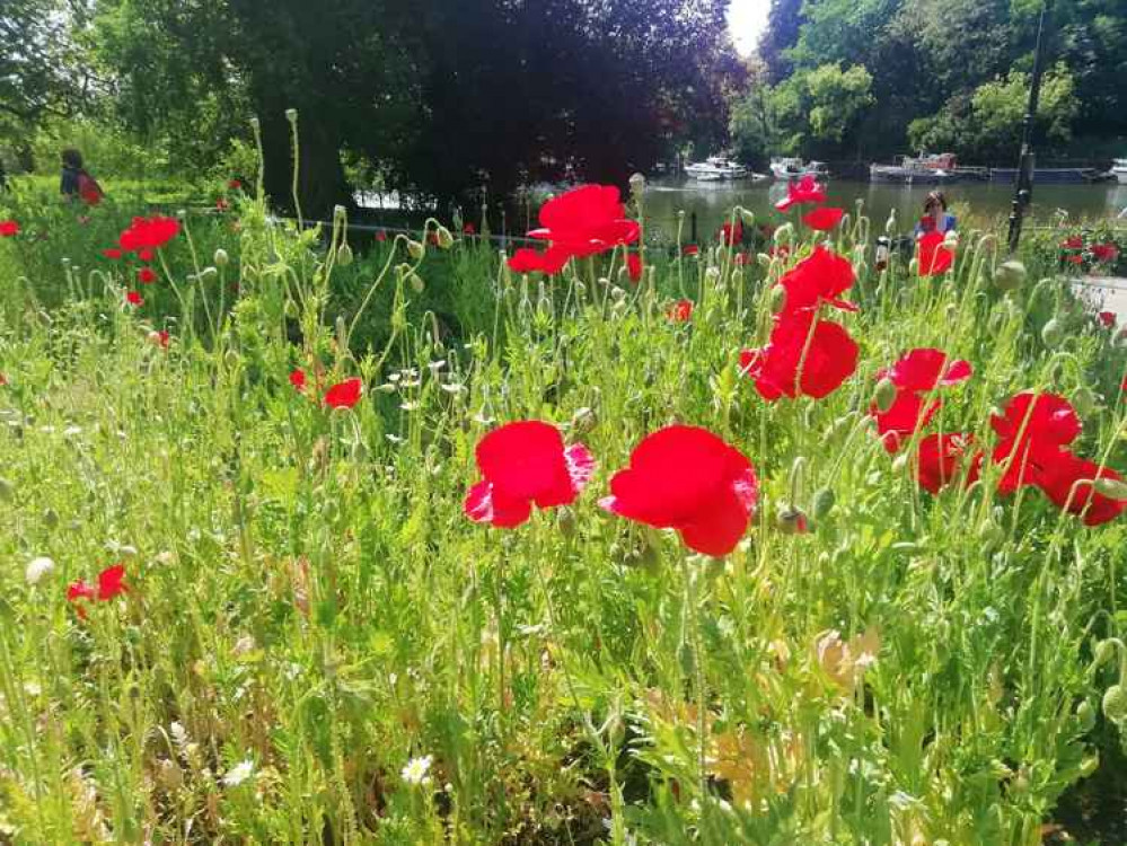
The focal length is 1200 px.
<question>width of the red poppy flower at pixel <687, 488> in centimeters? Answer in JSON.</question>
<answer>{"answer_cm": 8}</answer>
